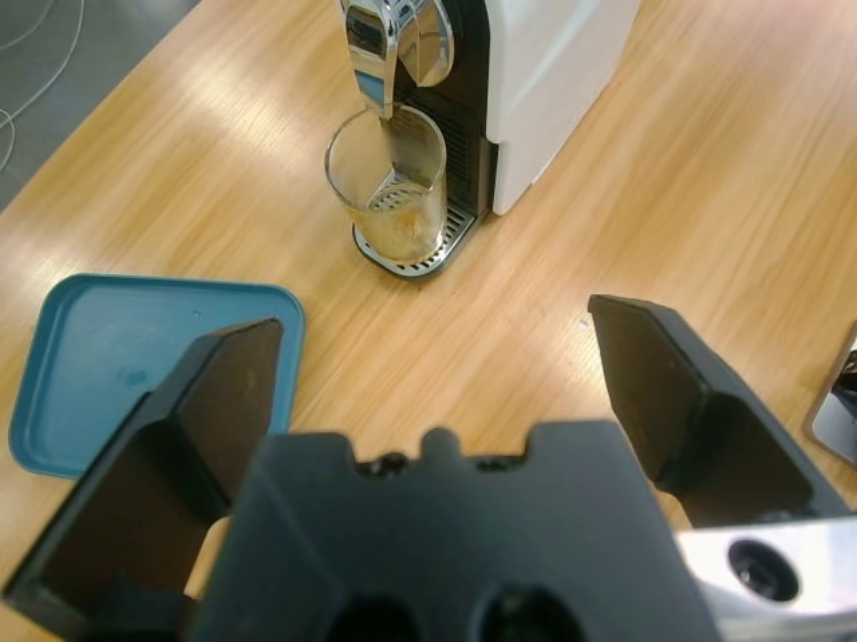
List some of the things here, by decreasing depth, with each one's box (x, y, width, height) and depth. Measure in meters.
blue plastic tray: [9, 274, 295, 203]; 0.340 m
clear glass cup: [325, 106, 122, 157]; 0.315 m
white coffee machine: [337, 0, 302, 278]; 0.190 m

